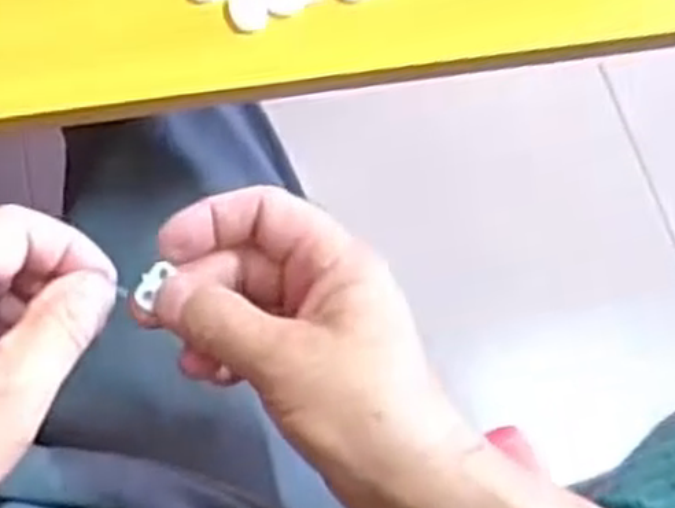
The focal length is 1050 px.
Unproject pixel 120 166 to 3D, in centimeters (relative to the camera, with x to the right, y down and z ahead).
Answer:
(-11.9, -4.8, 56.0)

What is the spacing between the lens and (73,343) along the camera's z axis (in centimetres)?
34.9

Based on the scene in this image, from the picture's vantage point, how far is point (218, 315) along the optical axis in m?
0.37

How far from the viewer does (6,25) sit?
1.561ft

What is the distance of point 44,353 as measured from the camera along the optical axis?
1.111ft

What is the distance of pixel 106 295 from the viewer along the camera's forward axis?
14.61 inches

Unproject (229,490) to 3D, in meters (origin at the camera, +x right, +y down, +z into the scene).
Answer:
(-0.048, 0.103, 0.456)

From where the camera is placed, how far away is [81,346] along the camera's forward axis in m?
0.35

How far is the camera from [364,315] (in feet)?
1.20

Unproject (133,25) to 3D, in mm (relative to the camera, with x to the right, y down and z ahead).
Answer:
(-95, -107, 479)

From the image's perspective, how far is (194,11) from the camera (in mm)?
478

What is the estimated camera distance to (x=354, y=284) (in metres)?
0.37
